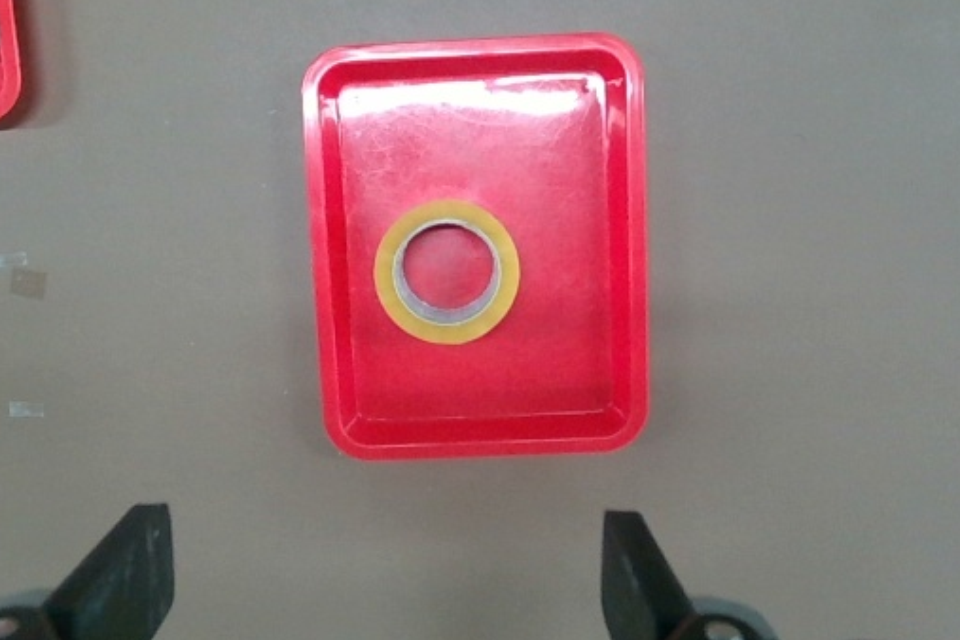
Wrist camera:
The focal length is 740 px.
### Give the depth of the tray seen at (589, 370) relative to the camera. (Unit: cm)
~61.7cm

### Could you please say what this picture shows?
The picture shows a roll of yellowish tape resting in a red tray on a plain grey surface, with two dark gripper fingers at the bottom edge.

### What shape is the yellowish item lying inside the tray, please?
It is shaped like a ring.

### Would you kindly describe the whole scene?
A shiny red tray sits on a grey-brown surface with a roll of yellowish tape inside it. Two dark gripper fingers reach in from the bottom of the view. Part of another red object shows at the top left, and a few small pieces of what looks like tape are stuck to the surface on the left.

### Does the tray seen at (589, 370) stretch wider than 10cm? Write 1 for yes and 0 for no.
1

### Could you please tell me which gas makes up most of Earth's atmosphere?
Nitrogen makes up most of Earth's atmosphere.

